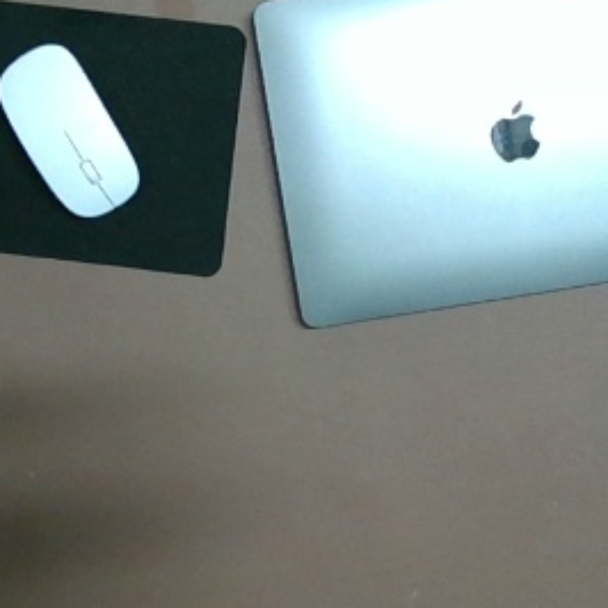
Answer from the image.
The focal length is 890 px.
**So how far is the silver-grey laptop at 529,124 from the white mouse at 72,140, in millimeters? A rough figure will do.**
Best guess: 292 millimetres.

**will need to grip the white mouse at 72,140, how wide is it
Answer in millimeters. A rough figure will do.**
Approximately 57 millimetres.

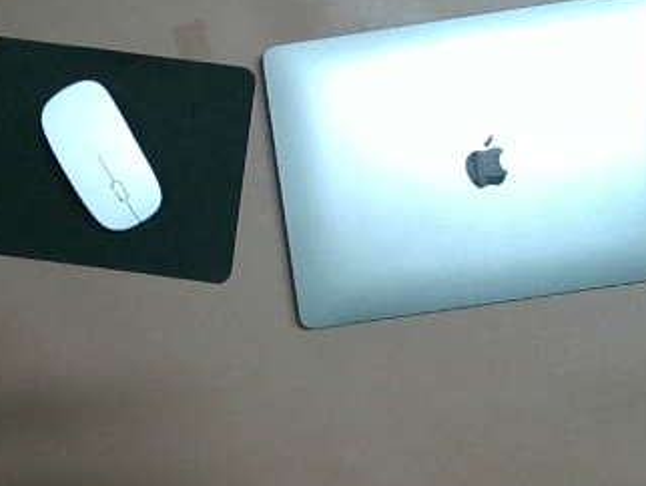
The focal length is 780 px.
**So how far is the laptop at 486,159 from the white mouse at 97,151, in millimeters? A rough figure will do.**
Best guess: 288 millimetres.

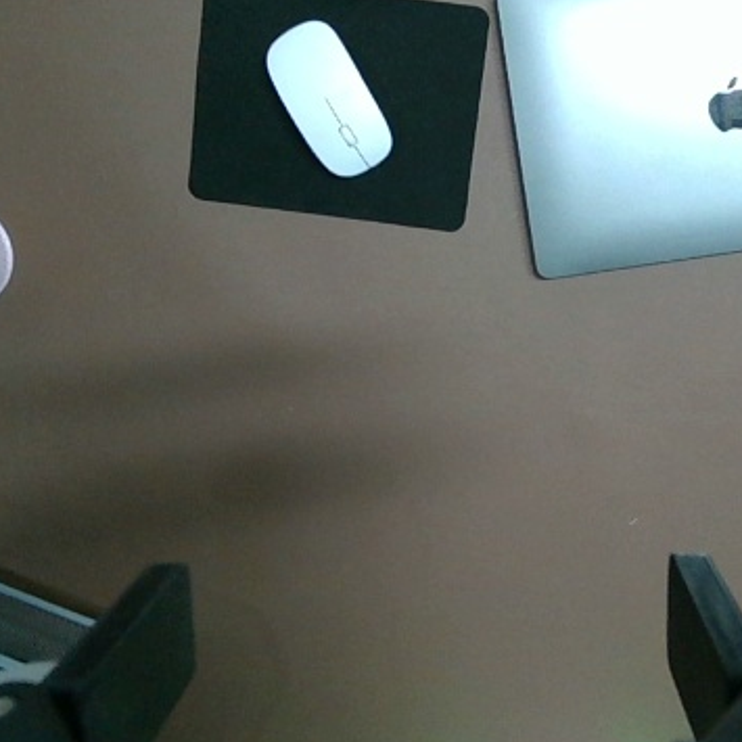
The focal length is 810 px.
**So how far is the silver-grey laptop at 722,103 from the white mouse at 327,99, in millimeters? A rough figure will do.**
Best guess: 281 millimetres.

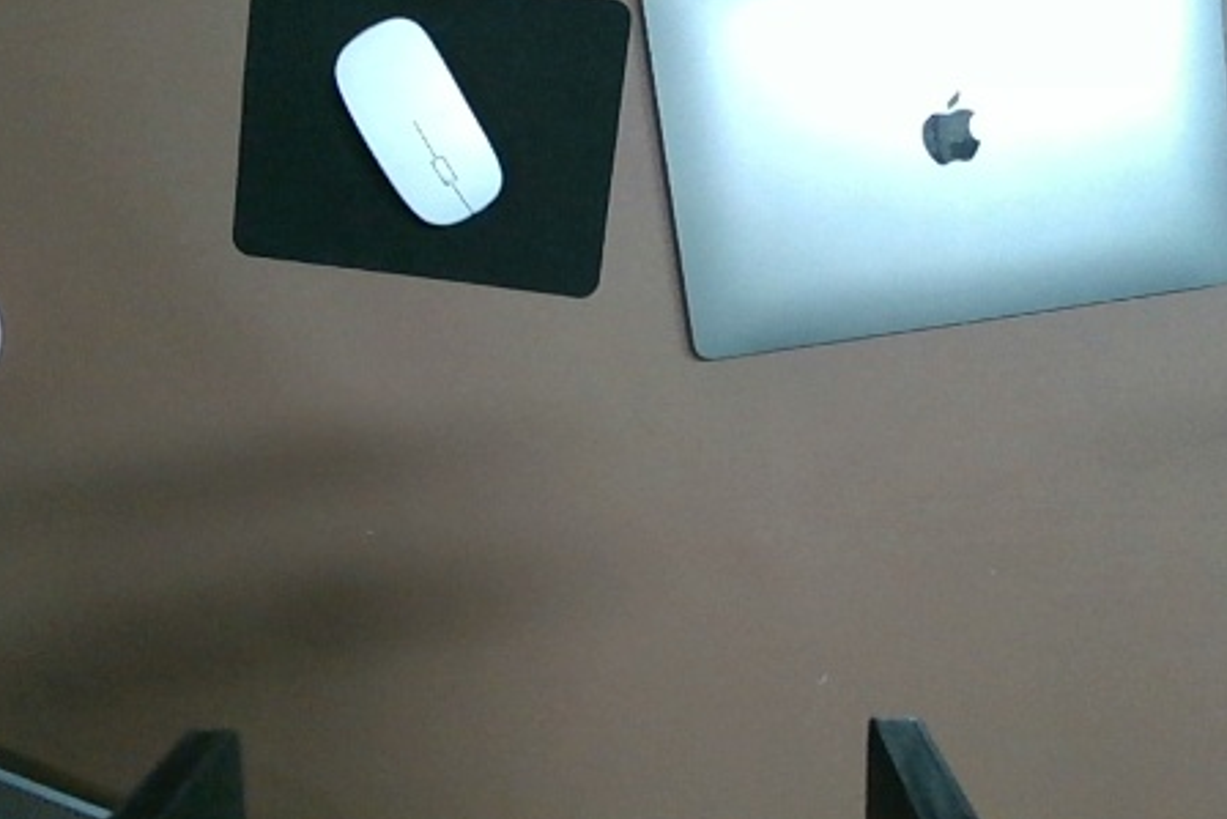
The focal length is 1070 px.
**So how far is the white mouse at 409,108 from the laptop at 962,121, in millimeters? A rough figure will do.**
Best guess: 296 millimetres.

